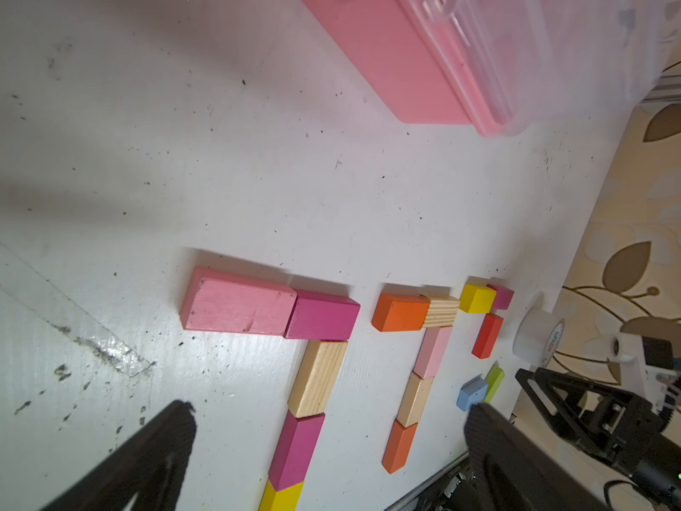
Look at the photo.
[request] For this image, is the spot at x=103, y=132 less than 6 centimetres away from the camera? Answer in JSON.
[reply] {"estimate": false}
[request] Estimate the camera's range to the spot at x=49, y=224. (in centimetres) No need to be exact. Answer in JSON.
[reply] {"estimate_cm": 11}
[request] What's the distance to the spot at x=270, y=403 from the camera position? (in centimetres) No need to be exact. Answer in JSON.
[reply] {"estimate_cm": 21}
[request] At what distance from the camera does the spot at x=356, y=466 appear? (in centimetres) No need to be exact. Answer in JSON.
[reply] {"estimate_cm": 31}
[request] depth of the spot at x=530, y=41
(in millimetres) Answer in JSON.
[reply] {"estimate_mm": 114}
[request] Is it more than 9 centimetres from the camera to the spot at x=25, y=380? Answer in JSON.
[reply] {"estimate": true}
